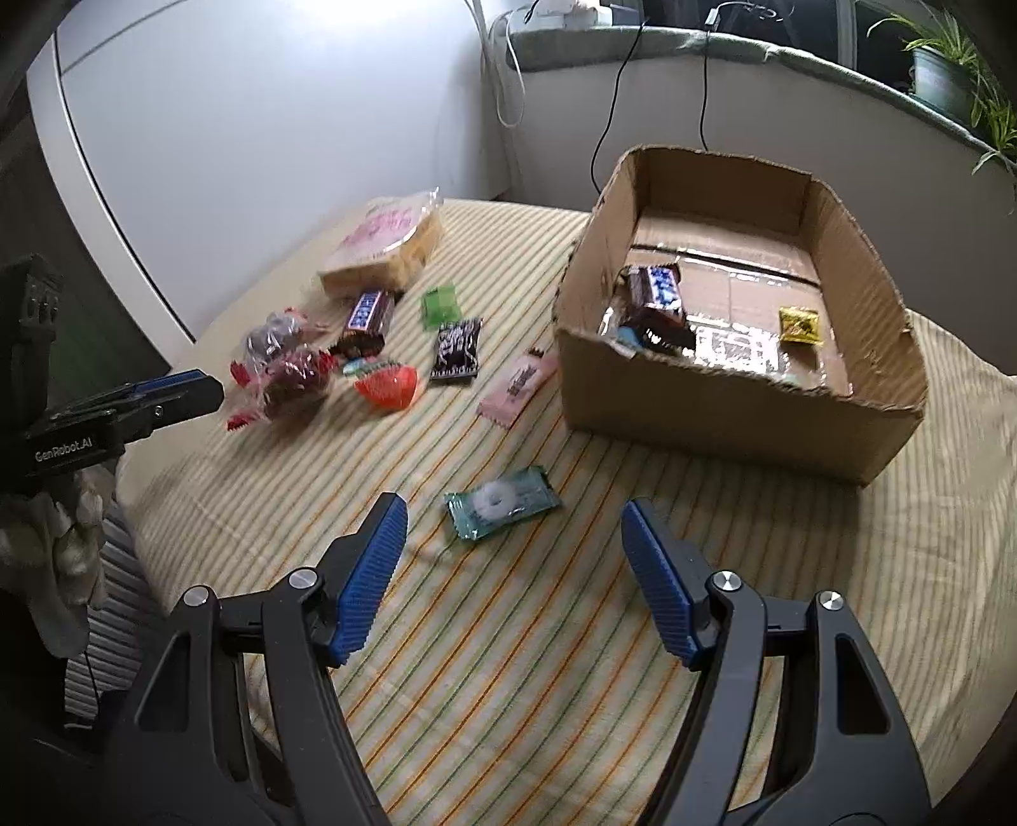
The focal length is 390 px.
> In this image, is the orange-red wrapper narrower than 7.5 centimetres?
Yep.
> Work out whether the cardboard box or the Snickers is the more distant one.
The Snickers.
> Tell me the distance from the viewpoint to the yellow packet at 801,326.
About 18 centimetres.
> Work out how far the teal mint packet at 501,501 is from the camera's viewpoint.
About 16 centimetres.
